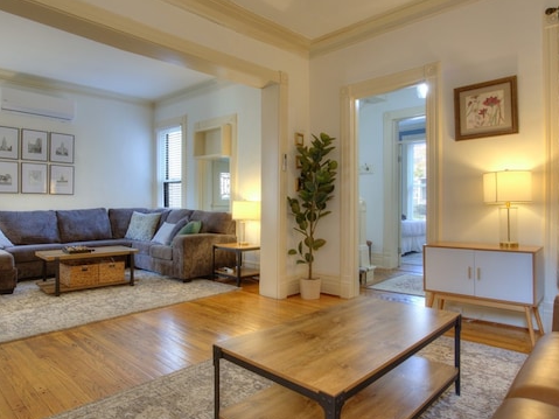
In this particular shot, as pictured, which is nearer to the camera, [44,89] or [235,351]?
[235,351]

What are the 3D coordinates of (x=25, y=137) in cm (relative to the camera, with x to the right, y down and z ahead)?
(-398, -113, 557)

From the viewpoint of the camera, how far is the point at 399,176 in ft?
19.9

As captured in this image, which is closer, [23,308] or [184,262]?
[23,308]

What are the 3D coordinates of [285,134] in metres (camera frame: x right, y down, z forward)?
(0.06, -0.85, 4.25)

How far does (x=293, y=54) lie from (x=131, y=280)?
3.42m

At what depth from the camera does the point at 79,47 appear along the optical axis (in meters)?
4.49

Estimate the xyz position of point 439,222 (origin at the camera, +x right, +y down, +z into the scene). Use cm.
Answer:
(147, 12, 357)

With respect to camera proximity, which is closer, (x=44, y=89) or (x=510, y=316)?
(x=510, y=316)

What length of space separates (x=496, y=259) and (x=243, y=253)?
340cm

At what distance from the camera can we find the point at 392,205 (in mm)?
6095

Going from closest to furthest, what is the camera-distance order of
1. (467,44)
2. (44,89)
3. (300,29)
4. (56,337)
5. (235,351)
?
(235,351)
(56,337)
(467,44)
(300,29)
(44,89)

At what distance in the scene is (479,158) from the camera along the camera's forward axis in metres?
3.36

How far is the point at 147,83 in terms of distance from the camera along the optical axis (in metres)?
6.08

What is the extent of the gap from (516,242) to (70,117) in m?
6.28

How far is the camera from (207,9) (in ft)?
11.2

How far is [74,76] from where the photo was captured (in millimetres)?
5646

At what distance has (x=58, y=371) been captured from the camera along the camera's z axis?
7.49ft

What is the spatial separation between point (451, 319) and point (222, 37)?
3091 millimetres

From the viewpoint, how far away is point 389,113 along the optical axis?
596 cm

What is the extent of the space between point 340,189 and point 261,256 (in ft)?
3.91

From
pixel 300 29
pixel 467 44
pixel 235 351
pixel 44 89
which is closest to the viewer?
pixel 235 351

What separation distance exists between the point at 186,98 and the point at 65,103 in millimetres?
1960
